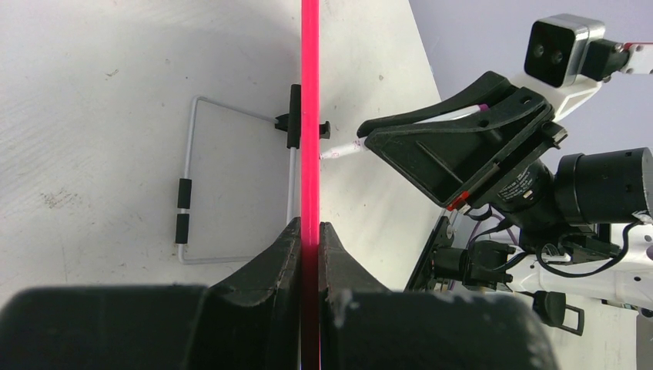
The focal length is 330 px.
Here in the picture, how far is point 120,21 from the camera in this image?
0.260 metres

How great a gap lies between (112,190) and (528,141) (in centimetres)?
31.2

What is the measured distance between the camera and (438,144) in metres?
0.238

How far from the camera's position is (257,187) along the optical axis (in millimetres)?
357

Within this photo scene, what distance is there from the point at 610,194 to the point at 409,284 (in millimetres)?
400

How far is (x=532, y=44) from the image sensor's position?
251 mm

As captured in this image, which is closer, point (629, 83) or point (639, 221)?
point (639, 221)

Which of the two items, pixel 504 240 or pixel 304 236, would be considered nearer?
pixel 304 236

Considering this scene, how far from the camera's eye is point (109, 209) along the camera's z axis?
0.832ft

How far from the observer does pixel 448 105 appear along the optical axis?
10.01 inches

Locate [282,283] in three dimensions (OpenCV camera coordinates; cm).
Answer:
(-1.0, 2.2, 8.0)

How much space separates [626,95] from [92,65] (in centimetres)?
77.4

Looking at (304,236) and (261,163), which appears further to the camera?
(261,163)

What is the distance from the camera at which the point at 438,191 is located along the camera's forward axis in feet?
0.836

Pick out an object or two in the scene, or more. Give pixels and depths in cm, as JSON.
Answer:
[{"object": "board", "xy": [370, 200], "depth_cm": 51.4}]

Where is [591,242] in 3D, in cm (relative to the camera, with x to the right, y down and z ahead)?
(25.1, 5.0, 30.9)

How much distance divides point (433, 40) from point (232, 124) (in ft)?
1.758

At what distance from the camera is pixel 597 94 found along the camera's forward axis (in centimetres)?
59.4
